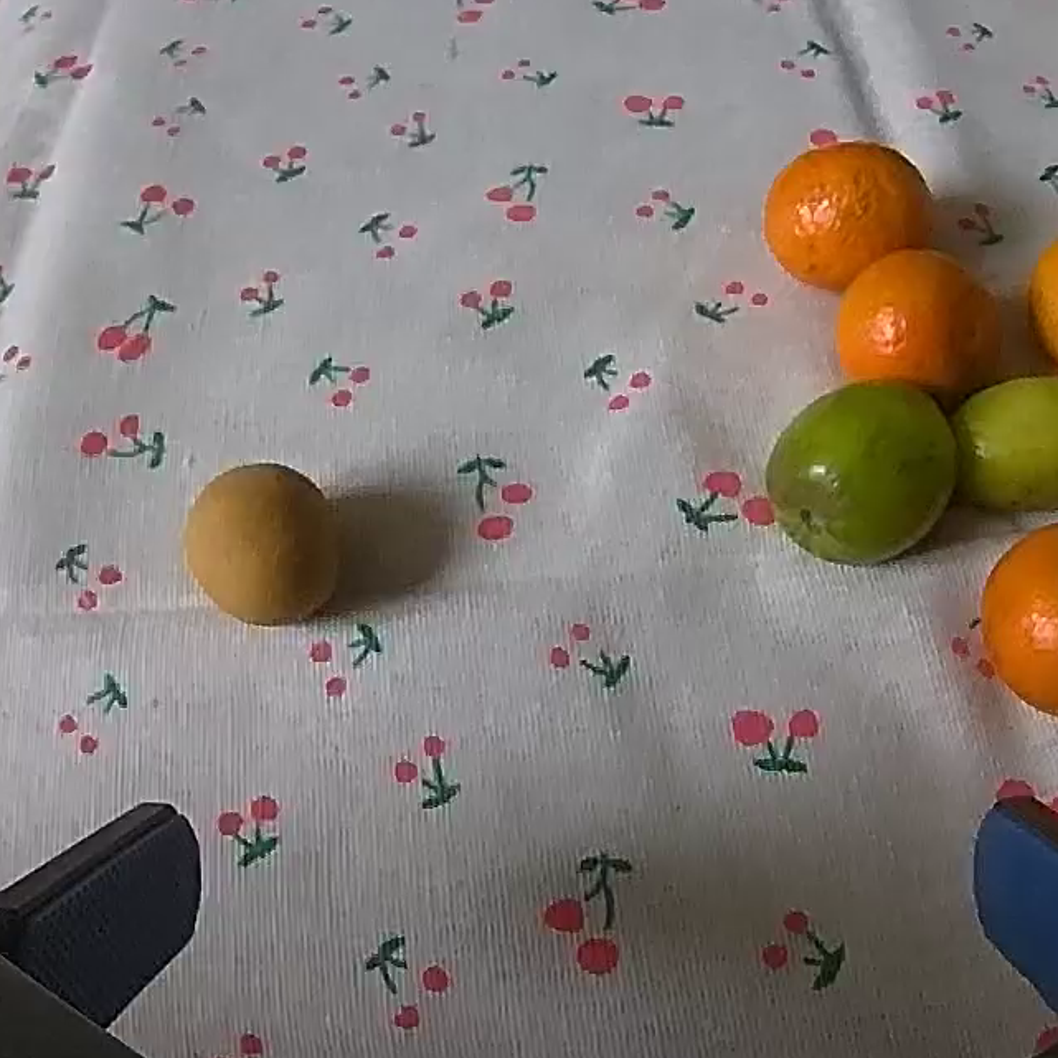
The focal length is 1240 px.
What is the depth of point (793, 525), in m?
0.201
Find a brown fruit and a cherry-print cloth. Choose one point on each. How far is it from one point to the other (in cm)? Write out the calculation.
Brown fruit: at (263, 548), depth ≈ 19.2 cm
Cherry-print cloth: at (355, 132), depth ≈ 27.3 cm
Offset in the image plane ≈ 9.4 cm
Depth offset = 27.3 − 19.2 = 8.1 cm
Straight-line distance = √(offset in the image plane² + depth offset²) = √(9.4² + 8.1²) = 12.4 cm
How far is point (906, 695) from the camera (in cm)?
19.4
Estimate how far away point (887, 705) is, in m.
0.194
